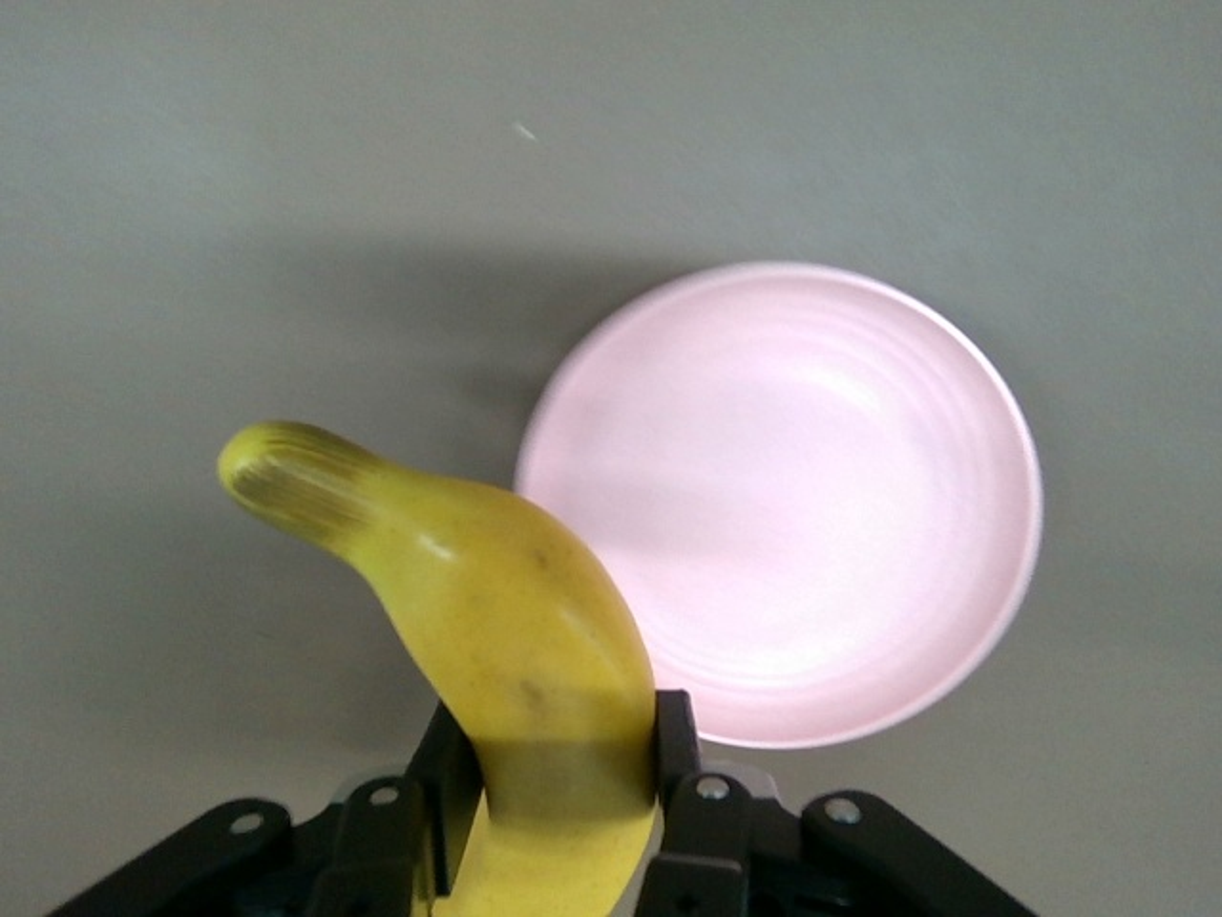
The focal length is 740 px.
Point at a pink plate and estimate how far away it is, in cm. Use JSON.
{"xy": [791, 459], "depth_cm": 29.0}
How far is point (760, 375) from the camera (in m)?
0.283
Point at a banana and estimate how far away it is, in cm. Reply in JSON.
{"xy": [506, 612], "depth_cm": 12.8}
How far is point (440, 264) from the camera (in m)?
0.296
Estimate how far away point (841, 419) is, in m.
0.284
